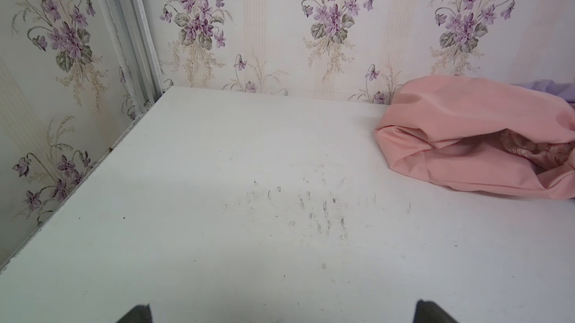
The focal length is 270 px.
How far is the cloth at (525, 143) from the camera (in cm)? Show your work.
Actual size ≈ 11.1 cm
Edges: (521, 195), (531, 90)
Size in the image = √((531 − 521)² + (195 − 90)²) = 105 px
Distance = focal length × actual size ÷ size in the image = 270 × 11.1 ÷ 105 = 28.5 cm
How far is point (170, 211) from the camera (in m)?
0.28
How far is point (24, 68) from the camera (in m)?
0.30
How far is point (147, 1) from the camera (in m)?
0.46
